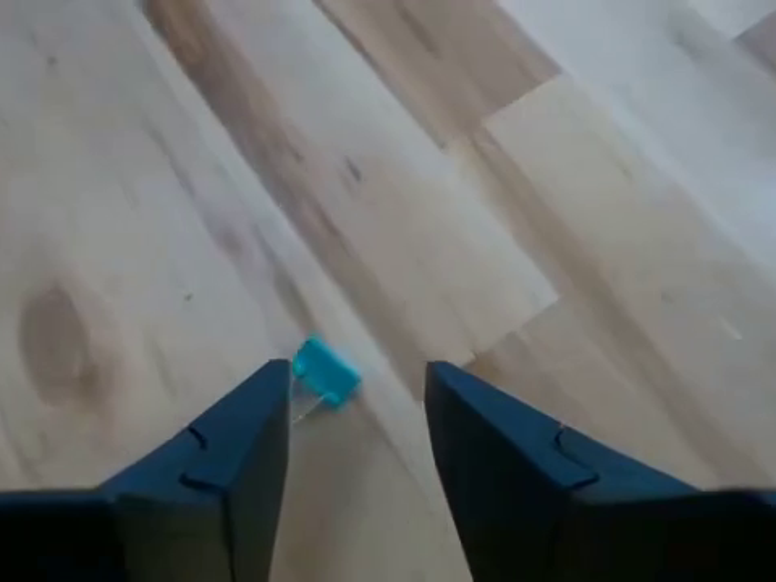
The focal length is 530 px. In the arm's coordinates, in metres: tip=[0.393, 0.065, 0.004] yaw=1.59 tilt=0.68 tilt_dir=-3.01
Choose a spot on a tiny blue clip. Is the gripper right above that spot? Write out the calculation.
Tiny blue clip: pixel (325, 372)
Going straight down, the gripper lands at: (366, 388)
Gap right in the picture: about -0.010 m
Gap up in the picture: about 0.003 m
Picture right, in the arm's axes = (cos(yaw), sin(yaw)) = (cos(1.59), sin(1.59)) = (-0.019, 1.000)
Picture up, in the arm's axes = (-sin(yaw), cos(yaw)) = (-1.000, -0.019)
Move = gap right * picture right + gap up * picture up = -0.010 * (-0.019, 1.000) + 0.003 * (-1.000, -0.019) = (-0.003, -0.010) m
New position = tip + move = (0.393, 0.065) + (-0.003, -0.010) = (0.390, 0.055) m
Length of the move = sqrt((-0.003)^2 + (-0.010)^2) = 0.010 m
Lined up (within 0.02 m)? 0.010 < 0.02, so yes
